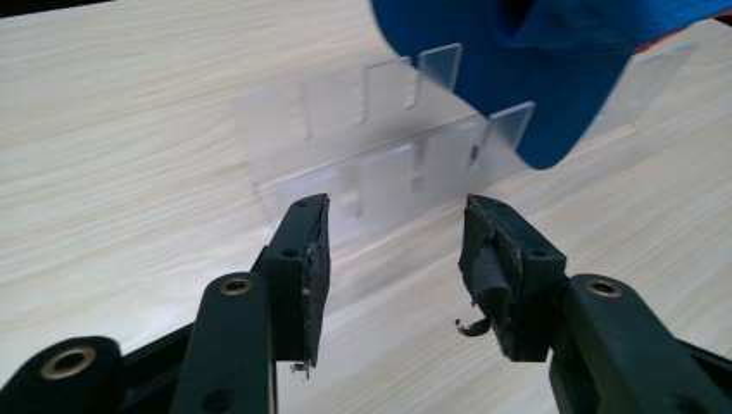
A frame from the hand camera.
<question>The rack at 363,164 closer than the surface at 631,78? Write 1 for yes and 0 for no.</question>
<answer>1</answer>
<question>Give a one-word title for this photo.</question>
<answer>Gripper</answer>
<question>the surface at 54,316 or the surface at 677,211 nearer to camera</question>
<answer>surface at 54,316</answer>
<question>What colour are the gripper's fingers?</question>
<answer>Black</answer>
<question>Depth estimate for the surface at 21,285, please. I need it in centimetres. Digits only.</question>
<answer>19.4</answer>
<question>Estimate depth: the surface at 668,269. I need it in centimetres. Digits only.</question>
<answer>21.9</answer>
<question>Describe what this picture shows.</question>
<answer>A dark two-fingered gripper is open above a pale wood-grain surface, facing a clear slotted plastic rack with something blue resting in it.</answer>
